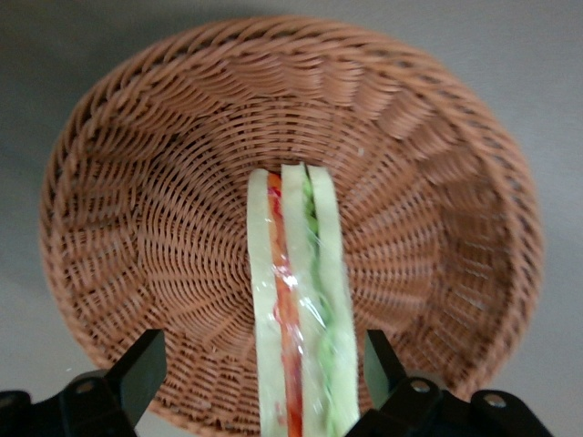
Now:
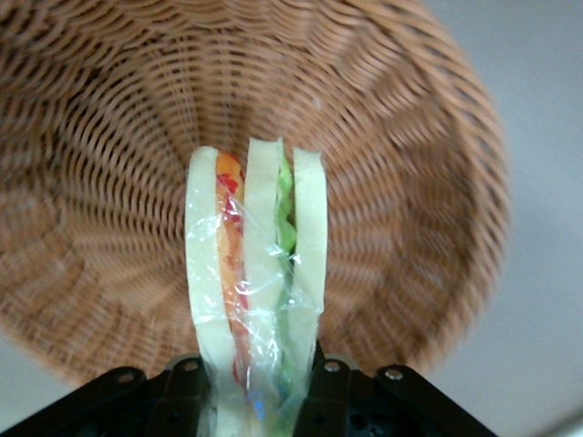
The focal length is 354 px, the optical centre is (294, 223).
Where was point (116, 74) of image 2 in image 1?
[190, 137]
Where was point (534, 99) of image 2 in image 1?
[555, 137]
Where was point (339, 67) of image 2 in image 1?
[379, 122]
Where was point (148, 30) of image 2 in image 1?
[219, 102]
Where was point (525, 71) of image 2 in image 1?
[544, 114]
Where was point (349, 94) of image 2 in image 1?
[388, 142]
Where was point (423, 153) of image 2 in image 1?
[457, 190]
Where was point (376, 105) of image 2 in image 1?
[413, 151]
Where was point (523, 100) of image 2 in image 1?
[545, 138]
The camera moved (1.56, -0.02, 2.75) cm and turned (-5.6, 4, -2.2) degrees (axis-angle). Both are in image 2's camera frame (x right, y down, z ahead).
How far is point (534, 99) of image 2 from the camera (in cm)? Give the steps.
Same point in image 1: (555, 137)
Lens distortion: small
Corrected for the turn = (555, 137) rotated by (5.6, -4, 2.2) degrees = (529, 114)
Parallax in y = 114 − 99 = 15 px
Pixels from centre = 114 − 223 = -109 px
Depth = (focal length × move down − pixels from centre × move ahead) / parallax = (354 × (-0.02) − (-109) × 2.75) / 15 = (-7.08 − (-299.75)) / 15 = 292.67 / 15 = 19.5 cm
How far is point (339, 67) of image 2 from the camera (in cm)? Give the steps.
Same point in image 1: (379, 122)
Lens distortion: small
Corrected for the turn = (379, 122) rotated by (5.6, -4, 2.2) degrees = (360, 88)
Parallax in x = 360 − 339 = 21 px
Pixels from centre = 360 − 294 = 66 px
Depth = (focal length × move right − pixels from centre × move ahead) / parallax = (354 × 1.56 − 66 × 2.75) / 21 = (552.24 − 181.5) / 21 = 370.74 / 21 = 17.7 cm
